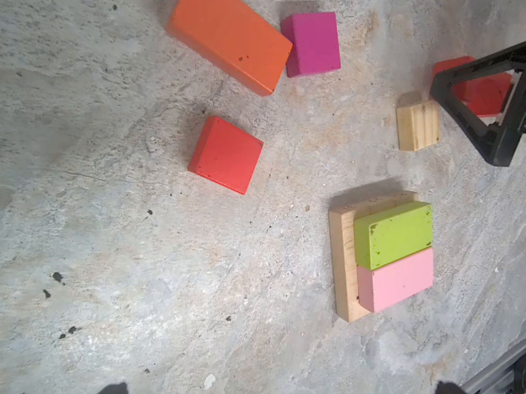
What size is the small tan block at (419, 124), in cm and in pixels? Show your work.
Physical size ≈ 3.2 cm
Edge pixels: (397, 127), (439, 123)
Apparent size = √((439 − 397)² + (127 − 123)²) = 42 px
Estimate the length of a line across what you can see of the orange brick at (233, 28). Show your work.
Physical size ≈ 3.3 cm
Edge pixels: (211, 61), (249, 7)
Apparent size = √((249 − 211)² + (61 − 7)²) = 66 px
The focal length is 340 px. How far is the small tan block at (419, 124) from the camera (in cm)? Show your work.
Depth = focal length × physical size / apparent size = 340 × 3.2 / 42 = 25.9 cm
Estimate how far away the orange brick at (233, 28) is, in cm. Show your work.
Depth = focal length × physical size / apparent size = 340 × 3.3 / 66 = 17.0 cm
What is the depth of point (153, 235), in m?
0.183
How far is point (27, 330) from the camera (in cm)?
16.1
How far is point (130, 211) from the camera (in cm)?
17.6
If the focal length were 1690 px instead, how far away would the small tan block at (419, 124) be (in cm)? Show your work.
Depth = focal length × physical size / apparent size = 1690 × 3.2 / 42 = 128.8 cm
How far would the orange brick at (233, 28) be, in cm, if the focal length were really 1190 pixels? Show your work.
Depth = focal length × physical size / apparent size = 1190 × 3.3 / 66 = 59.5 cm
